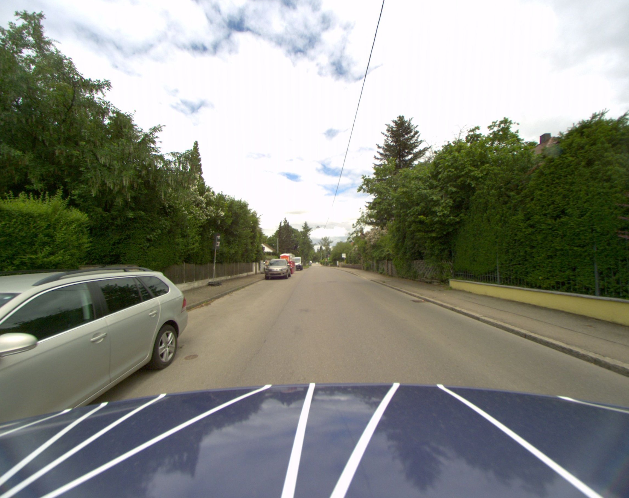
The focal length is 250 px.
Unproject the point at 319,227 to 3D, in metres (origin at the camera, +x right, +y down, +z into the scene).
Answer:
(0.62, -2.92, 35.06)

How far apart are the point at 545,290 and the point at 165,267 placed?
12.3 m

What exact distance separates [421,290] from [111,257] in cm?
1231

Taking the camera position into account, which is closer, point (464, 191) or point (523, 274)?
point (523, 274)

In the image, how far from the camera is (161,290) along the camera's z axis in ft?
13.0

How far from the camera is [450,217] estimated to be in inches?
418

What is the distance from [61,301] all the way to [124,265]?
6.90 meters

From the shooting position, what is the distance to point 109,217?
8.61 m

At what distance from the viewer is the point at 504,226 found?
7.95 m

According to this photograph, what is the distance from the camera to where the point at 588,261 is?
5.46 metres

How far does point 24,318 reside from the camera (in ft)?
6.59

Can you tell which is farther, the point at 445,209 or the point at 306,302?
the point at 445,209

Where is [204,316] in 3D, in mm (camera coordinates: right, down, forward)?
(-3327, 2052, 7413)

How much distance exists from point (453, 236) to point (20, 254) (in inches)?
518

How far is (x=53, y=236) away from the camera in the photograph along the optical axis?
544 cm

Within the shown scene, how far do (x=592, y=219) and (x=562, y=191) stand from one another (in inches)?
45.1

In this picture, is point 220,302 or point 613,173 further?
point 220,302

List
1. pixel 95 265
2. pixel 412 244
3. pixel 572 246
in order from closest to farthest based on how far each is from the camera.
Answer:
pixel 572 246 → pixel 95 265 → pixel 412 244

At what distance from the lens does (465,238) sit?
989 centimetres

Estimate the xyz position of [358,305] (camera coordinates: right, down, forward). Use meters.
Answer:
(1.51, 1.96, 8.58)

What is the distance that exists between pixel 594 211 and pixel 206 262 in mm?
14309

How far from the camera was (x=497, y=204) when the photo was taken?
822 centimetres

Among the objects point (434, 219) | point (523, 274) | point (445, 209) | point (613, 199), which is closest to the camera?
point (613, 199)
